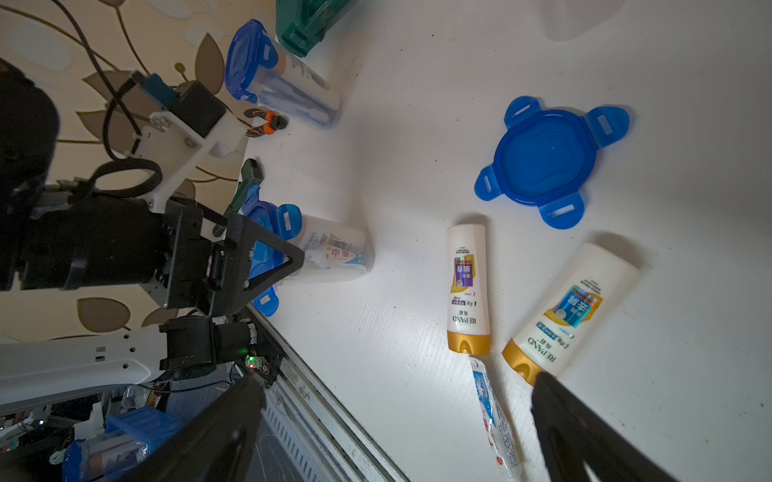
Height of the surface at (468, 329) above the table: 2.3 centimeters
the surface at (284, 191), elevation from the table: 0.0 centimeters
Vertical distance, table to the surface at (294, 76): 8.2 centimeters
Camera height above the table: 28.4 centimeters
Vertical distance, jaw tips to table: 20.0 centimeters
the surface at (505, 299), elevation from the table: 0.0 centimeters
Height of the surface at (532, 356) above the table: 2.4 centimeters
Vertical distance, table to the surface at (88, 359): 20.9 centimeters
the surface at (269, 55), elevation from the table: 12.3 centimeters
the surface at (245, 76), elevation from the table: 13.7 centimeters
